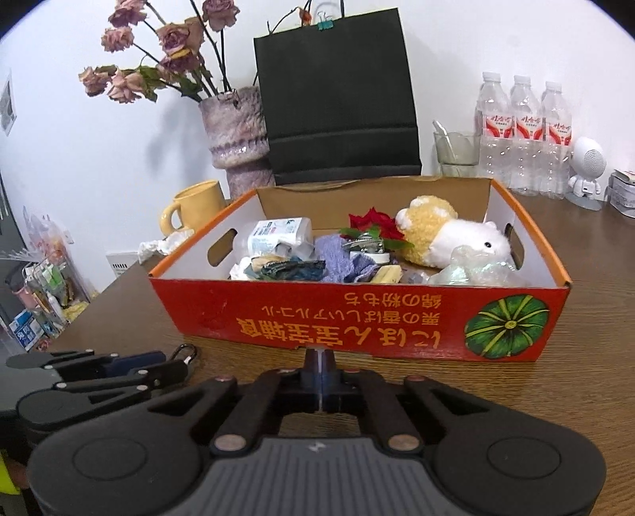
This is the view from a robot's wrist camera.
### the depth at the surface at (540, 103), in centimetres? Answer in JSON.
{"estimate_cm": 34}

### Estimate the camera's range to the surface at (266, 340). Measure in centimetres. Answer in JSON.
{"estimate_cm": 24}

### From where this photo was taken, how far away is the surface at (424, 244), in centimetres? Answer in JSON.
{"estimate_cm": 27}

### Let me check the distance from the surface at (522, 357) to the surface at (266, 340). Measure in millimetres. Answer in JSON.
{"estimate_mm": 200}

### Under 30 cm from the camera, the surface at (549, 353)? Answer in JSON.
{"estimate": true}

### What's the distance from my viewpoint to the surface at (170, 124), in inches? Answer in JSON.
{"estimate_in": 24}

